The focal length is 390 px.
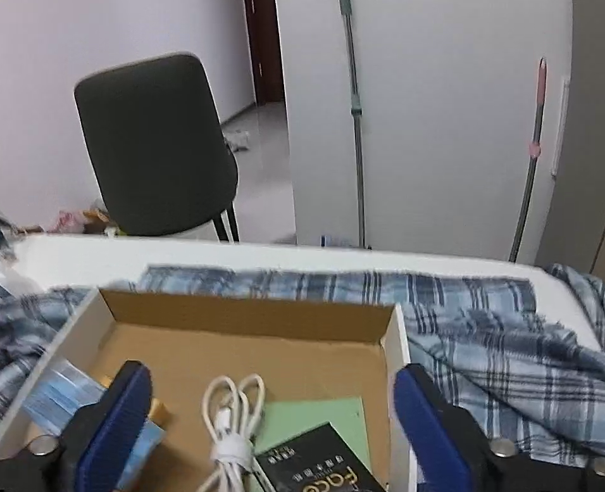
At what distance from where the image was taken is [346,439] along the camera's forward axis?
21.6 centimetres

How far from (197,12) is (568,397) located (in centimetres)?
341.9

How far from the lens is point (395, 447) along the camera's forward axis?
200 millimetres

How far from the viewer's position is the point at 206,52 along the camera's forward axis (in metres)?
2.99

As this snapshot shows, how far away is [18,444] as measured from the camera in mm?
177

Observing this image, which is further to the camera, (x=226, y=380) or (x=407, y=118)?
(x=407, y=118)

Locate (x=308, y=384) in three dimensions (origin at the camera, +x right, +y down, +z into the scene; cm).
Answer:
(0.5, 9.5, 25.5)

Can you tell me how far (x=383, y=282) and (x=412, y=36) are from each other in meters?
1.01

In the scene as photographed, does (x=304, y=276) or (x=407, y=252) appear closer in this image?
(x=304, y=276)

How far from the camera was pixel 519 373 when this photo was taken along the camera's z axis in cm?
22.7

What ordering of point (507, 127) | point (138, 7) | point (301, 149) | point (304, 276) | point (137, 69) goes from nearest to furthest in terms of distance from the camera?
point (304, 276), point (137, 69), point (507, 127), point (301, 149), point (138, 7)

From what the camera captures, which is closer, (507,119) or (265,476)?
(265,476)

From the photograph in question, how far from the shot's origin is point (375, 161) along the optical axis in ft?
4.27

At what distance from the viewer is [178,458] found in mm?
207

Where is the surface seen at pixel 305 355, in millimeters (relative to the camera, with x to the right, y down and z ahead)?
(3, 80, 276)

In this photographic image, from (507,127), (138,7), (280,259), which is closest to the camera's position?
(280,259)

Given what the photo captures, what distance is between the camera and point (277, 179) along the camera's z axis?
2499 millimetres

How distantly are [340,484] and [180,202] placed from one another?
40.49 inches

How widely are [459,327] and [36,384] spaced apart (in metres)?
0.32

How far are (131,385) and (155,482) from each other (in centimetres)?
15.3

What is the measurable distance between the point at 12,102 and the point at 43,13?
509mm

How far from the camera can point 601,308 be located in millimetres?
283

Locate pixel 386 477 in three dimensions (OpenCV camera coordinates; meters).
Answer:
(0.052, 0.133, 0.194)
